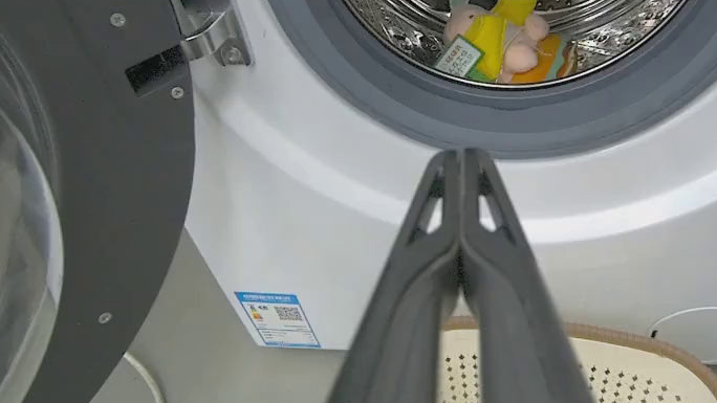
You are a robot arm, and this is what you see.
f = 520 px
The spot at [269, 379] and the spot at [355, 168]: which of them is farther from the lens? The spot at [269, 379]
Which is further into the scene, the spot at [703, 304] or the spot at [48, 234]? The spot at [703, 304]
How far does the spot at [384, 81] lie from the point of view of this shot, in centimetres? 40.7 cm
How far is the spot at [603, 228] away from the spot at [355, 168], in centimetres? 21.8 cm
For this image, determine the depth of the spot at [151, 221]. Report lengths in centimetres. 38.0 cm
Report the depth value at the spot at [603, 228]. Report lengths in centimetres. 41.0 cm
